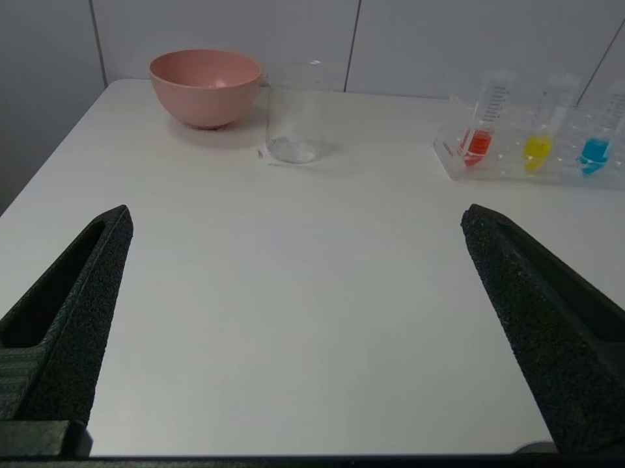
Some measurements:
Estimate depth: pixel (254, 350). (in centimeters) Digits only.
Answer: 31.5
Estimate depth: pixel (323, 438). (in centimeters) Digits only.
Answer: 27.5
Estimate depth: pixel (148, 198). (in centimeters) Digits only.
Answer: 43.3
Estimate depth: pixel (617, 381). (in centimeters) Digits only.
Answer: 7.2
Estimate depth: pixel (528, 208). (in centimeters) Digits only.
Answer: 49.4
Estimate depth: pixel (46, 305). (in centimeters) Digits only.
Answer: 7.8
is pixel (558, 158) closer than 40 cm to the camera
Reply YES or NO.
Answer: NO
